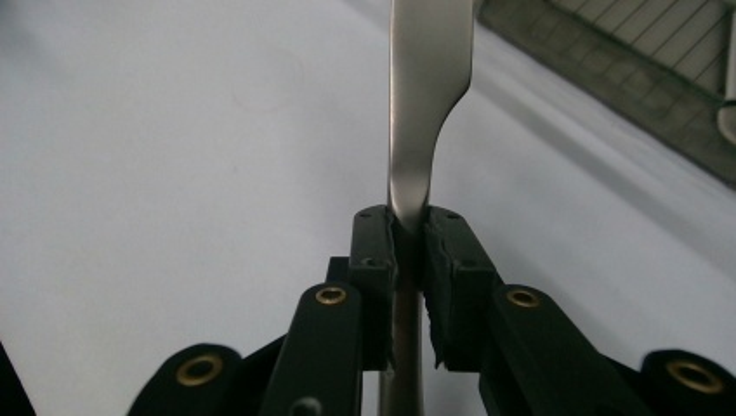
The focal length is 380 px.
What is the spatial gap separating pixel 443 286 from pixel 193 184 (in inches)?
5.95

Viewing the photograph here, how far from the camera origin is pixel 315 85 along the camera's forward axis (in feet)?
0.629

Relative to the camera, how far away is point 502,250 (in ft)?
0.496

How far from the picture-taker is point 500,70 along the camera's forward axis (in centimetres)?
17.9

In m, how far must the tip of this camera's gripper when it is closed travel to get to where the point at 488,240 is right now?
0.058

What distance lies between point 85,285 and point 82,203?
0.043 metres

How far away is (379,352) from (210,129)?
0.161m

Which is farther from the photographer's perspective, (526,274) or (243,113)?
(243,113)

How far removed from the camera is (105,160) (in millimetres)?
196

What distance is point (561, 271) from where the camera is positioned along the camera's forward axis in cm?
14.5

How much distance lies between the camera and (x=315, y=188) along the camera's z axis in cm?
17.2

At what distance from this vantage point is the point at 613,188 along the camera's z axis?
0.501 ft

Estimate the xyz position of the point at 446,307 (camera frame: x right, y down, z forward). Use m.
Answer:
(0.015, 0.019, 0.071)

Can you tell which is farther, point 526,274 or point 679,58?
point 679,58

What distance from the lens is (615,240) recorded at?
14.6cm

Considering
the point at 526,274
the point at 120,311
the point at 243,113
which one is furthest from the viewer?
the point at 243,113

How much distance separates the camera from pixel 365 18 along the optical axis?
0.201 meters

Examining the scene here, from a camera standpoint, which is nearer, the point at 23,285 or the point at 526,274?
the point at 526,274

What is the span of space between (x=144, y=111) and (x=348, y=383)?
0.685ft

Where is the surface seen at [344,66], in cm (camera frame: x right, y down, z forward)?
(-1.2, -7.2, 19.3)

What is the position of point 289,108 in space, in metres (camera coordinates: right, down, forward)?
(-0.040, -0.050, 0.190)

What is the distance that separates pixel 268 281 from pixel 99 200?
102 mm

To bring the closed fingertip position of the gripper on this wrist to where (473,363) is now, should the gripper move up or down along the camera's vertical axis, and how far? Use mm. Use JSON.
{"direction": "down", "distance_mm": 23}

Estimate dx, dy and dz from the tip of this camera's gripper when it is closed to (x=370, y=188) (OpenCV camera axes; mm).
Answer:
(-8, -15, 56)

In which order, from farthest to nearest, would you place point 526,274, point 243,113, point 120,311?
point 243,113 > point 120,311 > point 526,274

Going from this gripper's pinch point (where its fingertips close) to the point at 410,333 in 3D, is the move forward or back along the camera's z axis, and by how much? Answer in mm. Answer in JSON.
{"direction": "back", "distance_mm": 24}

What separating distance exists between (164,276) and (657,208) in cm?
20.9
